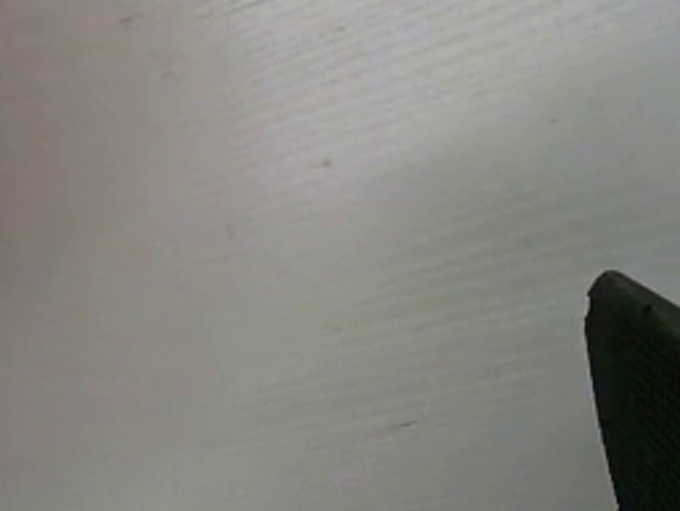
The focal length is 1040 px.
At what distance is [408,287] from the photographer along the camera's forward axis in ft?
1.013

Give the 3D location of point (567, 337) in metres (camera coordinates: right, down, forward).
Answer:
(0.065, 0.023, 0.300)

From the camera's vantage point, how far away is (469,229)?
30.2cm

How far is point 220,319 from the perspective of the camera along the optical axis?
12.76 inches

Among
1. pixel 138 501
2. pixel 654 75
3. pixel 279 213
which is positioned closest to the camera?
pixel 654 75

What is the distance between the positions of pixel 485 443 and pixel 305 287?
0.231 ft

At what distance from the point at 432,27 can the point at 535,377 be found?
10.5cm

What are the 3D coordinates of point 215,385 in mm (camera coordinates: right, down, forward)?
(-39, 40, 328)

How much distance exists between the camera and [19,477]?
34.9cm

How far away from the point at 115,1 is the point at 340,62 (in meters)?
0.075

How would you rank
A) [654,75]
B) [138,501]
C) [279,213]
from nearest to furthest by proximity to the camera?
[654,75]
[279,213]
[138,501]

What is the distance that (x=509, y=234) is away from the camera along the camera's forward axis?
300 millimetres

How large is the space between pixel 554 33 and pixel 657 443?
18.7 centimetres

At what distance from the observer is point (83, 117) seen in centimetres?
32.5

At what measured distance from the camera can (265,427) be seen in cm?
32.6

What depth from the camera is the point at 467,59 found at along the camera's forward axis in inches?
11.61

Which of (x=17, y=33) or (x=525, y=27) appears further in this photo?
(x=17, y=33)

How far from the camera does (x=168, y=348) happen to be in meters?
0.330

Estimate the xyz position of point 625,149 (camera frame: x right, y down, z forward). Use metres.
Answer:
(0.080, -0.030, 0.289)

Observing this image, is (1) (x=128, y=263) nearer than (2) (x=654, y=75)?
No

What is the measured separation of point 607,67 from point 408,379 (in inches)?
4.23

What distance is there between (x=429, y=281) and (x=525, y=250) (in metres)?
0.029
